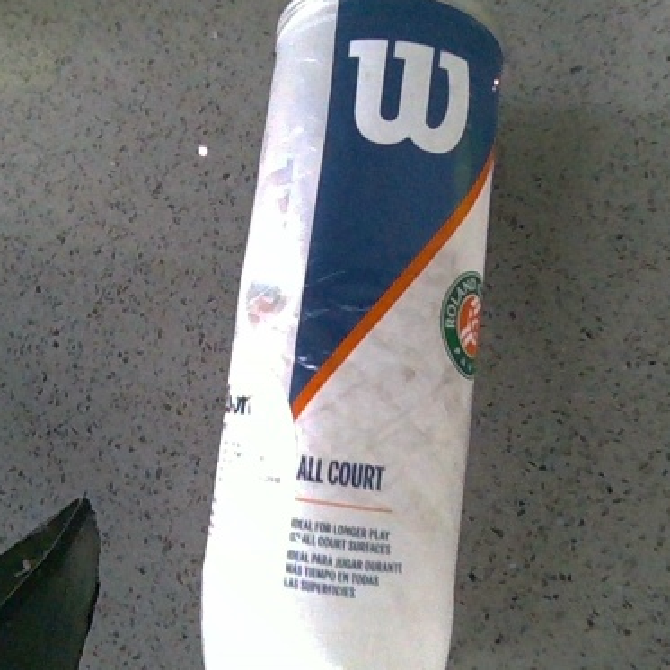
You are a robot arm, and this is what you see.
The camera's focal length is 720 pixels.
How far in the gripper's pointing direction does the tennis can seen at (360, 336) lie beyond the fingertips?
That'd be 8.9 centimetres.

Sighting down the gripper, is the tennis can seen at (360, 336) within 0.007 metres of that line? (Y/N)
N

